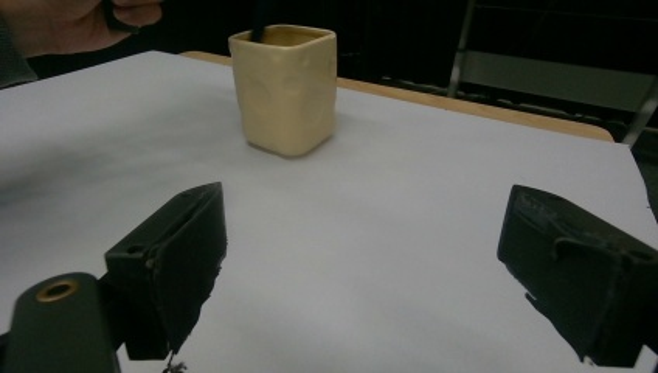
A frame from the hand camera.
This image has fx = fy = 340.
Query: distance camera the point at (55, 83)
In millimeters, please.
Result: 532 mm
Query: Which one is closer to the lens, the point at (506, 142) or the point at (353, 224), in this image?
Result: the point at (353, 224)
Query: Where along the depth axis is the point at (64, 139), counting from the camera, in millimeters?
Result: 385 mm
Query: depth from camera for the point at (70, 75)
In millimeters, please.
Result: 562 mm
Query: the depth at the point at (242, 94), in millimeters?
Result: 325 mm
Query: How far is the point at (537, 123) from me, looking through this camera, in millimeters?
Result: 462 mm
